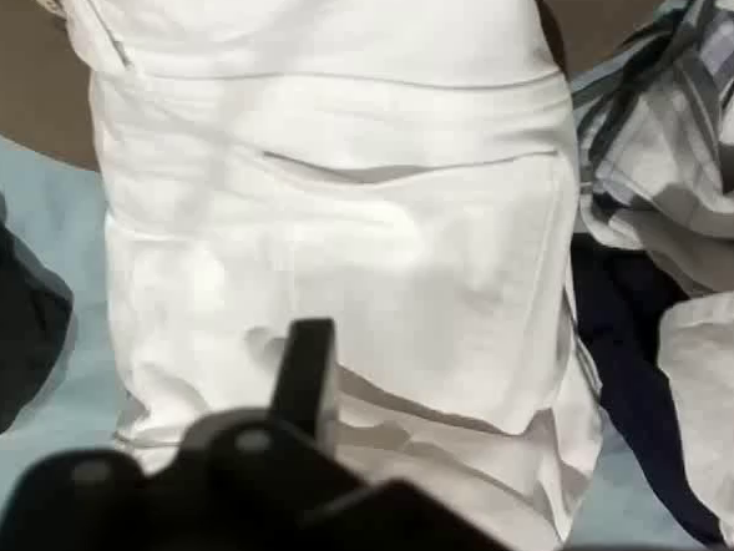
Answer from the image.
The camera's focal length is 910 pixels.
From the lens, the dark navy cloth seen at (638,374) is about 43.4 centimetres away.
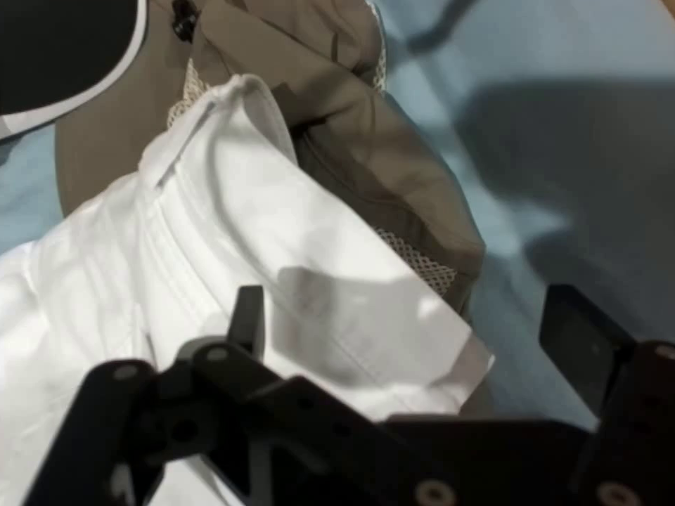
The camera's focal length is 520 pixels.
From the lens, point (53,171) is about 28.9 centimetres away.
